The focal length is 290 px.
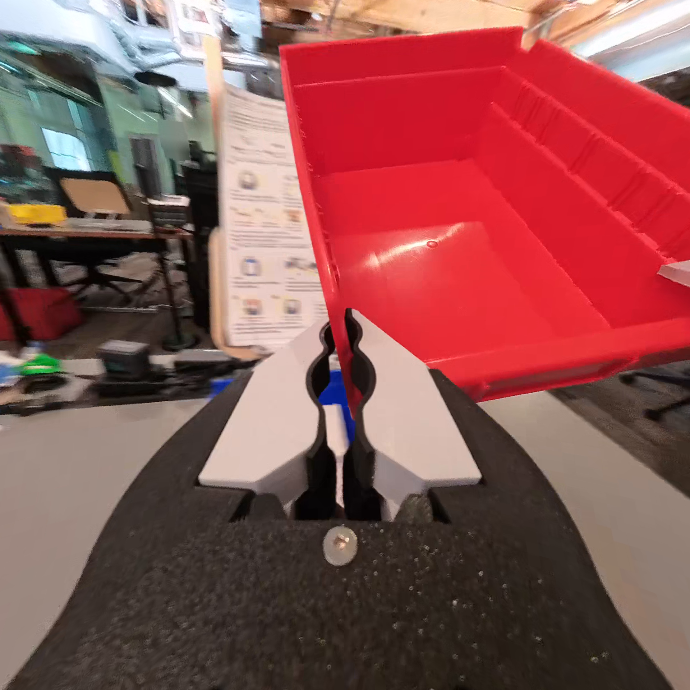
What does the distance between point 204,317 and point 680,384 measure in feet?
10.198

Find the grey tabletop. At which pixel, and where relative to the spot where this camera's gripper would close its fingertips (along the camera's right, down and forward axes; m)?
[74,485], offset (-0.359, 0.201, 0.232)

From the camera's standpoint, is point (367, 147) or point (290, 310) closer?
point (367, 147)

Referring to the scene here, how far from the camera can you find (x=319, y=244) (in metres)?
0.125

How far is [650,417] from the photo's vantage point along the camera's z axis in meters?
1.569

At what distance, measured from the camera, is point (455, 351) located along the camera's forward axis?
197mm

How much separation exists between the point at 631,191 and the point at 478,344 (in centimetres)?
12.8

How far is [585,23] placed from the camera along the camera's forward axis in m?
3.688

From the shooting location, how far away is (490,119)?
0.903 ft

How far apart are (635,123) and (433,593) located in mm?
265

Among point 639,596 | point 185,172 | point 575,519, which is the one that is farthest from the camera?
point 185,172

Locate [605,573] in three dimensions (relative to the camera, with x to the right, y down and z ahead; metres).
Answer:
(0.295, 0.259, 0.328)

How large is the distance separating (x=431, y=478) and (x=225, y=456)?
48 mm

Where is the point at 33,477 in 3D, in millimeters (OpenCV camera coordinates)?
(-420, 179, 390)

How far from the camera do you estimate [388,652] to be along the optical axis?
39 millimetres

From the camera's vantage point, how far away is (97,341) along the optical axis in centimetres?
196.8

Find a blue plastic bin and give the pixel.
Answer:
(335, 388)

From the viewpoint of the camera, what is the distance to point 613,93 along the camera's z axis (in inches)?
7.05
